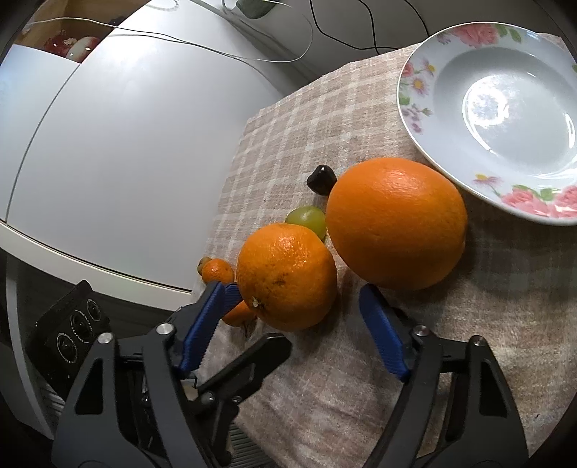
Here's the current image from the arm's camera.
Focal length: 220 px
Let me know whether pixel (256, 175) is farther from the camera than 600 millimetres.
no
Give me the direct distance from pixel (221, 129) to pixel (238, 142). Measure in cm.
~5.1 centimetres
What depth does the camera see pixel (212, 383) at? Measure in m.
~0.081 metres
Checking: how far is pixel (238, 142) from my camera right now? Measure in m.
~0.395 metres
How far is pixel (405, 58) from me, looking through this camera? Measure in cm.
~16.2 centimetres
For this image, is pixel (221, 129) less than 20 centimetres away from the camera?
no
